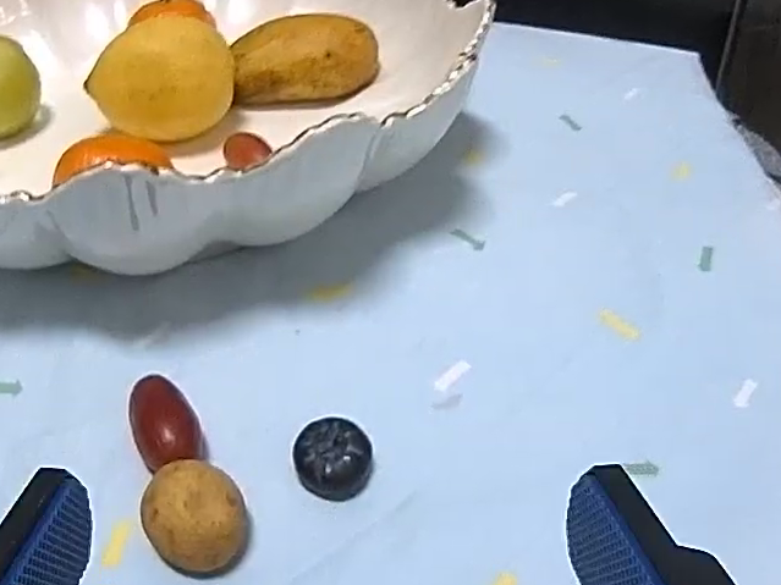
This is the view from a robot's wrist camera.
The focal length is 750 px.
If a line-scan sensor read this frame column by column starting from the left edge, which would it capture first, the red oval fruit @ (164,425) or the blueberry?
=> the red oval fruit
Which way would a fan aimed from the blueberry at the red oval fruit @ (164,425) push the air, right or left as seen by the camera?
=> left
